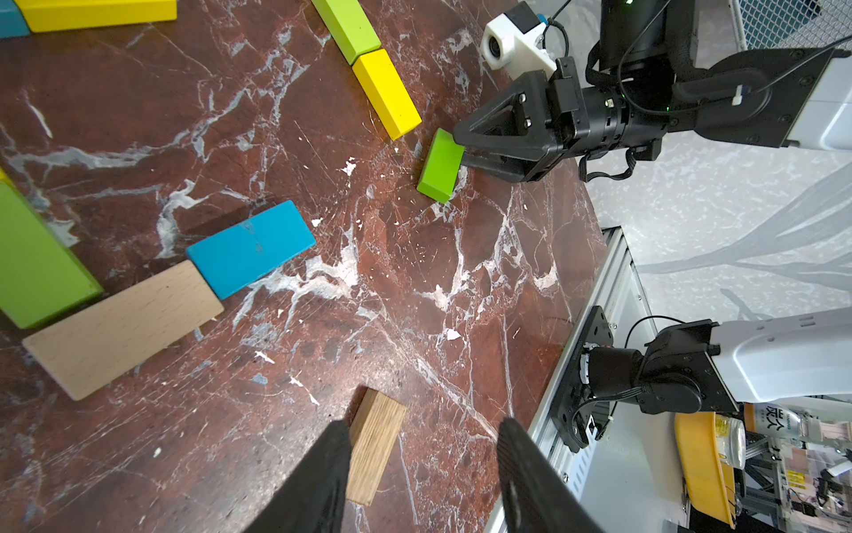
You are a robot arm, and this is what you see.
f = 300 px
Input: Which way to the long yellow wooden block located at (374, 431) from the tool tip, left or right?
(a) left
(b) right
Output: a
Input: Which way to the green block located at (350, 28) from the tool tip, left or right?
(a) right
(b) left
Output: b
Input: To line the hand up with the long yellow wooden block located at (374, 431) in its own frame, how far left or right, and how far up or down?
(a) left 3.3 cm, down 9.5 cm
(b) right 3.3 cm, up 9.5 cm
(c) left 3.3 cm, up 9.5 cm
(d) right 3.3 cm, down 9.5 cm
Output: a
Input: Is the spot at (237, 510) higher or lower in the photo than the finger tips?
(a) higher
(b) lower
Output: b
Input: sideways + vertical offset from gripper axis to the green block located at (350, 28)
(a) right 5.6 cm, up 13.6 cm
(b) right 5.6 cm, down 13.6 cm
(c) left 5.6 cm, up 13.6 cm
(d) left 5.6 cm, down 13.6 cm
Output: c
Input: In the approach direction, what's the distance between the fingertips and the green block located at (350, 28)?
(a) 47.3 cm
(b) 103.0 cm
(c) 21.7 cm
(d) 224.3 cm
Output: c
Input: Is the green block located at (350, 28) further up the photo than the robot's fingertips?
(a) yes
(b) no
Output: a
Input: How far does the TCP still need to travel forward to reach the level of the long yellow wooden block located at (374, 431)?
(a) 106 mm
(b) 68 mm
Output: b
